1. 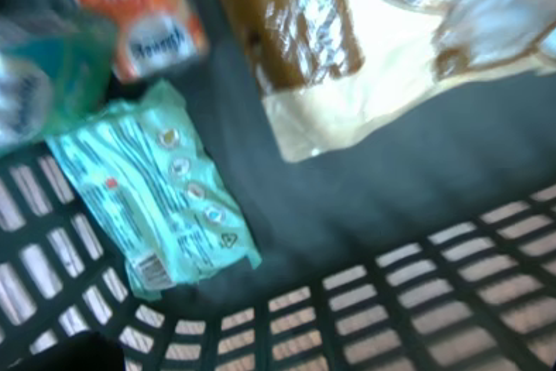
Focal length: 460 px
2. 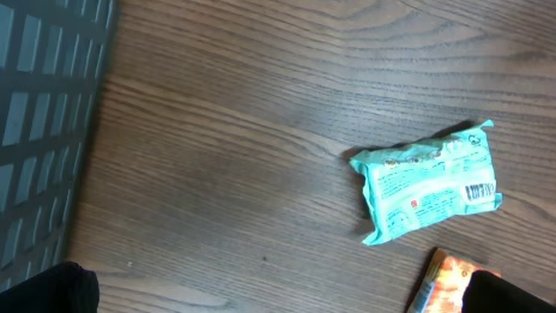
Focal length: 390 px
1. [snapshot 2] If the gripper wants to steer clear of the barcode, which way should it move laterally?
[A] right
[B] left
[B]
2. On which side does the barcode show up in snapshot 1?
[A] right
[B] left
[B]
